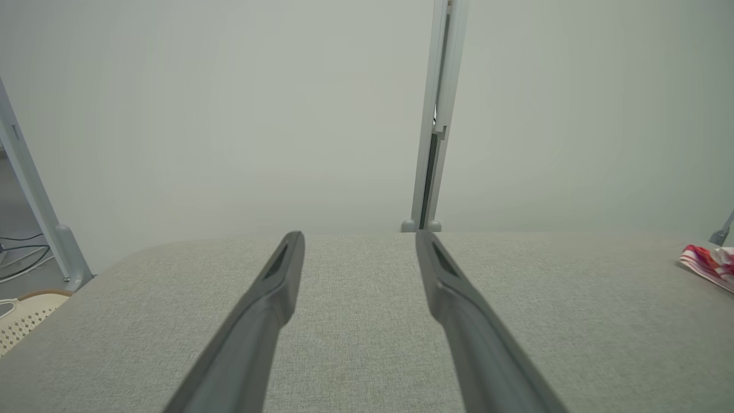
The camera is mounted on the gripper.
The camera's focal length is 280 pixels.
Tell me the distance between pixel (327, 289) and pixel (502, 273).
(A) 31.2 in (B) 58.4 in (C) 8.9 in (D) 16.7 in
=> (C) 8.9 in
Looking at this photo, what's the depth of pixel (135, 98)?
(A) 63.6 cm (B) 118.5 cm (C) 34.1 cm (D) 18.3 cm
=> (A) 63.6 cm
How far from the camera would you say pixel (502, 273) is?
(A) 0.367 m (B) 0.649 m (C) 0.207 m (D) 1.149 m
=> (A) 0.367 m
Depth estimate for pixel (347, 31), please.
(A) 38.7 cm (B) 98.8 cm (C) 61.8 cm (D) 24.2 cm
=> (C) 61.8 cm
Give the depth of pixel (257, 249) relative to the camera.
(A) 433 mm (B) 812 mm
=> (A) 433 mm
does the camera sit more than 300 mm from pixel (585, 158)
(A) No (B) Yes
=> (B) Yes
